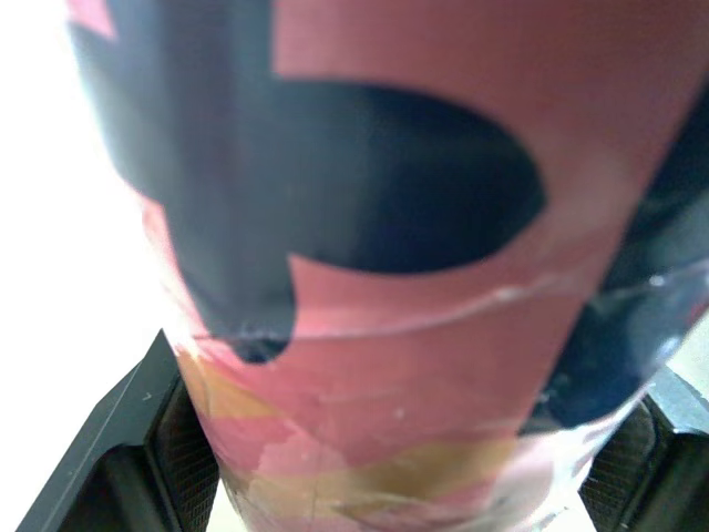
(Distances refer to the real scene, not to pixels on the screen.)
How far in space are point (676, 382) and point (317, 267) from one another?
2.29 inches

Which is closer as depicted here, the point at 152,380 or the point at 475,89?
the point at 475,89

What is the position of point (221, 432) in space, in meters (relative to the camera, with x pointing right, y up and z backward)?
(-0.019, -0.024, -0.062)

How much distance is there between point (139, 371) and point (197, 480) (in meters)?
0.020

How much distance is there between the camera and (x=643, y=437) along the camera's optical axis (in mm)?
63

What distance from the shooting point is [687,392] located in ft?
0.207

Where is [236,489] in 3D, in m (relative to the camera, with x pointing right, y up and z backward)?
(-0.019, -0.036, -0.069)

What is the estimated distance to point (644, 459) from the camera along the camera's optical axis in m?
0.063

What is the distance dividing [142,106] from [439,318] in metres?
0.037

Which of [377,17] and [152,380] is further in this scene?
[152,380]

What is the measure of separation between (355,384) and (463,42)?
1.47 inches

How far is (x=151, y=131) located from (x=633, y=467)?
7.9 cm

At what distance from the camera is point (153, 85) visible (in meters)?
0.042

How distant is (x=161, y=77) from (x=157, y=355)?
4.6 centimetres

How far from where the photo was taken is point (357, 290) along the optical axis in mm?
46

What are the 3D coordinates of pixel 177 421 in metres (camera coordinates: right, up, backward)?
(-0.027, -0.024, -0.064)

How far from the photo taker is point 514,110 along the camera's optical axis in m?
0.039

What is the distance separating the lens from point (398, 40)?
1.41 inches

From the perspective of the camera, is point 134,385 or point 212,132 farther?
point 134,385

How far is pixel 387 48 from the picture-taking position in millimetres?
36

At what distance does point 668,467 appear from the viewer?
0.199ft
